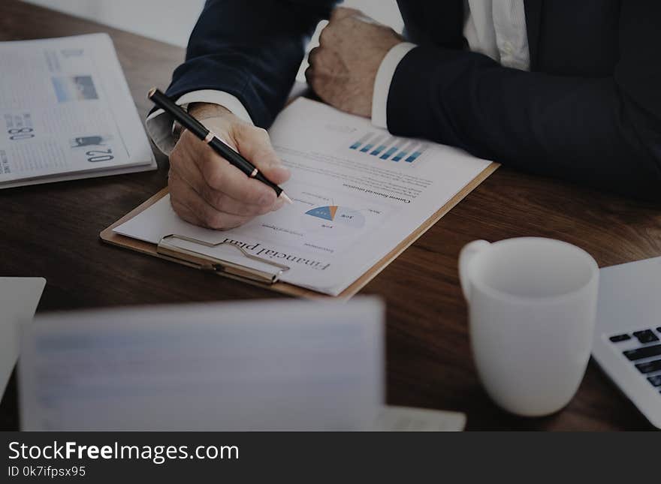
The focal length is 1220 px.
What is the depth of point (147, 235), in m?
1.00
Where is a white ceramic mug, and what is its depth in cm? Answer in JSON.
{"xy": [529, 320], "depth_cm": 75.0}
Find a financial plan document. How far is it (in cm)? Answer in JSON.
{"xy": [333, 197], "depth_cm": 103.7}
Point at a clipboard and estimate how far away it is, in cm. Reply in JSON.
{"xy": [267, 276], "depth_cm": 93.5}
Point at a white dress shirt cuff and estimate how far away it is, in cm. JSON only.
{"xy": [201, 96], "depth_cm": 114.1}
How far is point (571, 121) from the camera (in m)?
1.07
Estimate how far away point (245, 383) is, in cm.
70.8
